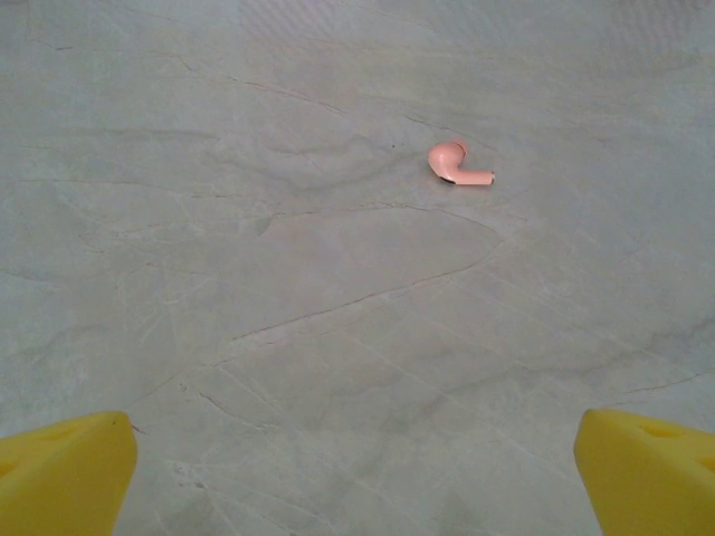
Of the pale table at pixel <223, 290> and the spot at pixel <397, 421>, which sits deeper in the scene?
The pale table at pixel <223, 290>.
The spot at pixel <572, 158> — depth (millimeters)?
224 millimeters.
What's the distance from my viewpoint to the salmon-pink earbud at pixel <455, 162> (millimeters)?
203 millimeters.
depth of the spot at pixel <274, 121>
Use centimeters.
22.4 centimeters.
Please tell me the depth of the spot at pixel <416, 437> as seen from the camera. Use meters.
0.139 meters.
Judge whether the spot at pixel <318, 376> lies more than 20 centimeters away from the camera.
No.
